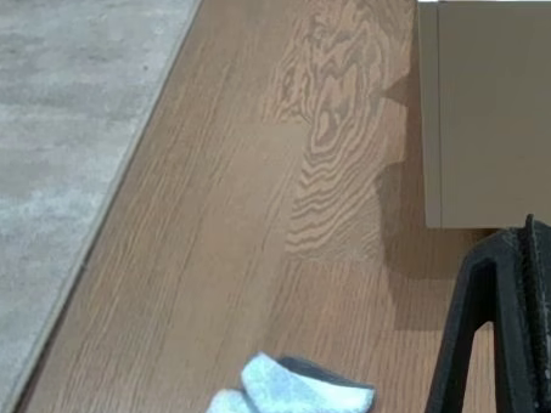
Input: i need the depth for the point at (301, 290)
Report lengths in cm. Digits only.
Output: 103.9
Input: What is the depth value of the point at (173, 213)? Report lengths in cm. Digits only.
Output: 119.2
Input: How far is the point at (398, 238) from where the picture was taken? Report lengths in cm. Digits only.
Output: 108.5
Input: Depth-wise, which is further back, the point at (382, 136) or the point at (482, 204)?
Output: point at (382, 136)
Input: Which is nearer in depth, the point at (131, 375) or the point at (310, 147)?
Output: point at (131, 375)
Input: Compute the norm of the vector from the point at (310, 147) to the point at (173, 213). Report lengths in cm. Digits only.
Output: 23.5
